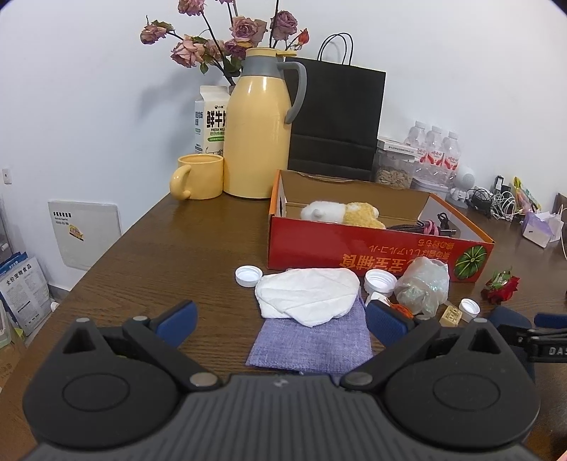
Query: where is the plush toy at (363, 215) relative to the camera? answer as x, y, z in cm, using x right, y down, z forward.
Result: 11.4, -3.0, 35.9
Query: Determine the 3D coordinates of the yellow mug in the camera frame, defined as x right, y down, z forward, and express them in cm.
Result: -16.1, -11.2, 48.1
